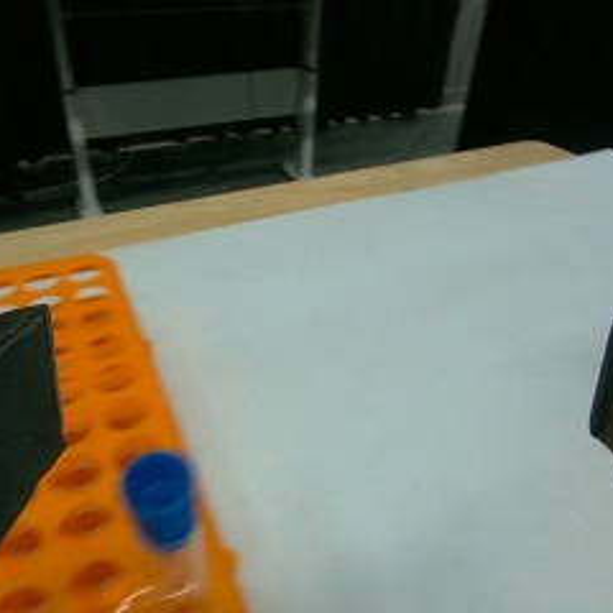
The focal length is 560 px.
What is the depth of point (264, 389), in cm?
30.6
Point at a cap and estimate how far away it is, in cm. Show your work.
Location: (159, 489)
Opposite edges: (155, 452), (163, 549)
Apparent size = √((163 - 155)² + (549 - 452)²) = 97 px
Physical size ≈ 2.1 cm
Distance from the camera = focal length · physical size / apparent size = 560 · 2.1 / 97 = 12.1 cm
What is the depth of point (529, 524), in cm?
24.2
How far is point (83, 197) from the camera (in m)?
1.725
